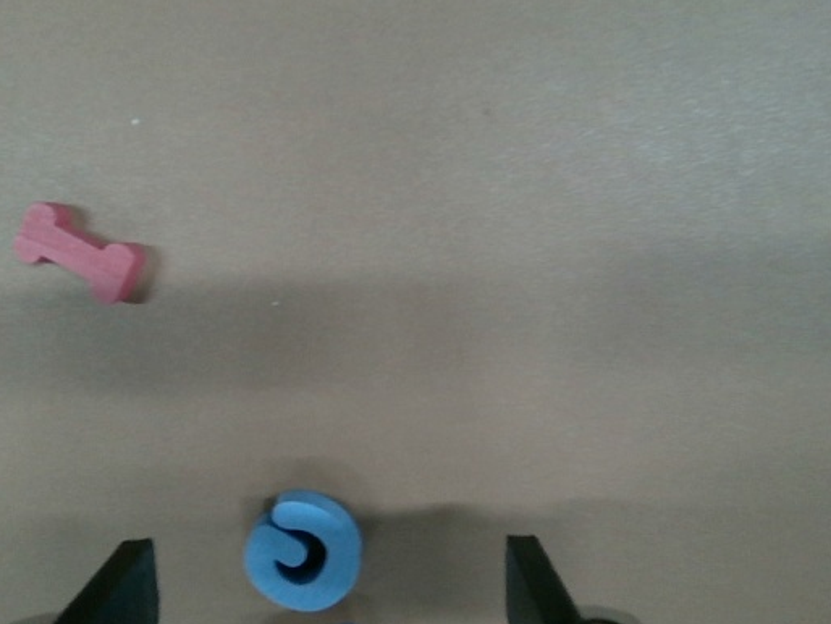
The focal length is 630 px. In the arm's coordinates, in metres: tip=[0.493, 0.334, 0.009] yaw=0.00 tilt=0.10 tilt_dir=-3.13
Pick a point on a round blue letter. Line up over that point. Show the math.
Round blue letter: at (303, 550)
Where the gripper would land: (334, 541)
Offset right in the picture ≈ -0.009 m
Offset up in the picture ≈ -0.002 m
Picture right, in the arm's axes = (cos(yaw), sin(yaw)) = (cos(0.00), sin(0.00)) = (1.000, 0.000)
Picture up, in the arm's axes = (-sin(yaw), cos(yaw)) = (0.000, 1.000)
Move = offset right * picture right + offset up * picture up = -0.009 * (1.000, 0.000) + (-0.002) * (0.000, 1.000) = (-0.009, -0.002) m
Target = tip + move = (0.493, 0.334) + (-0.009, -0.002) = (0.484, 0.332) m
Distance to move = sqrt((-0.009)^2 + (-0.002)^2) = 0.009 m
Already lined up (within 0.02 m)? 0.009 < 0.02, so yes
